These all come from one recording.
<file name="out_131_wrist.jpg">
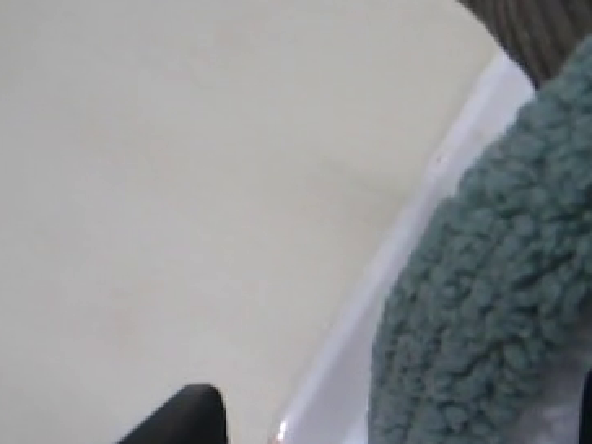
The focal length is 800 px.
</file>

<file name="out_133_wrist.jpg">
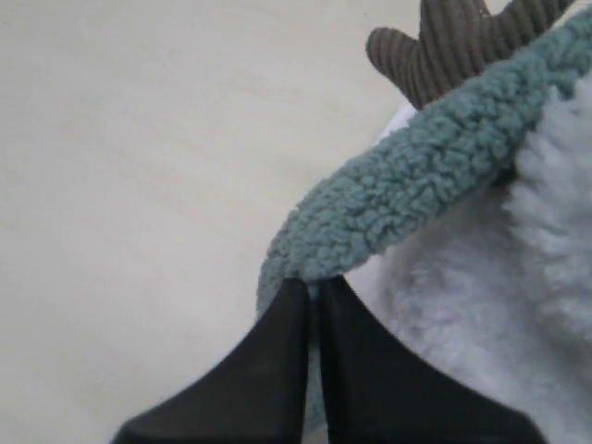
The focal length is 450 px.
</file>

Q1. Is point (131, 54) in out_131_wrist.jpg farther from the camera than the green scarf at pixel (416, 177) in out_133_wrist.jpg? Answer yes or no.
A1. Yes.

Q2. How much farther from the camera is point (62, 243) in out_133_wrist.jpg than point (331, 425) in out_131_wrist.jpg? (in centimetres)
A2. 3.9cm.

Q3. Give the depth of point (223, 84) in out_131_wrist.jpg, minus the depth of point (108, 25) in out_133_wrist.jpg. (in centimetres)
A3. -5.6cm.

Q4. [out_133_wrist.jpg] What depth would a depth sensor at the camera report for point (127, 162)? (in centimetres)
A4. ~29.8cm.

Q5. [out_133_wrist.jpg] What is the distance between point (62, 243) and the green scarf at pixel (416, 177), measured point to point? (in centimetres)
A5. ~23.5cm.

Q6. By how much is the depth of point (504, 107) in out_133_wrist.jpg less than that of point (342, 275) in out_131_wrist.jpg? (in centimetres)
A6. 14.5cm.

